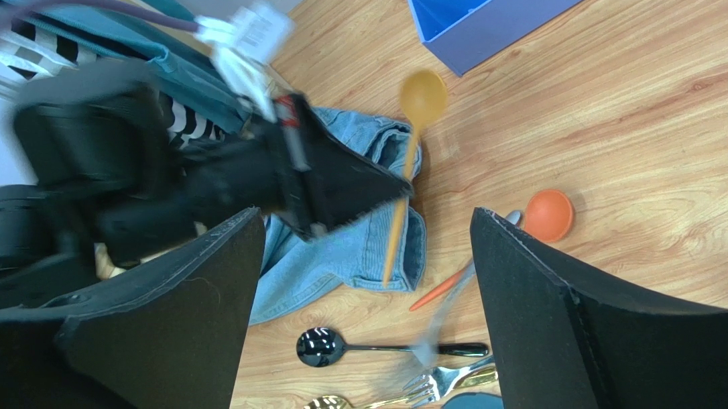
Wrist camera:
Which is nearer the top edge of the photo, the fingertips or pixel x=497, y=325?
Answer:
The fingertips.
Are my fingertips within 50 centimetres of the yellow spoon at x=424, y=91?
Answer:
Yes.
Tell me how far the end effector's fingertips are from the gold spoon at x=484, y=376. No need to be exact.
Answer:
27 centimetres.
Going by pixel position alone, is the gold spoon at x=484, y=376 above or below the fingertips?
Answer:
Below.
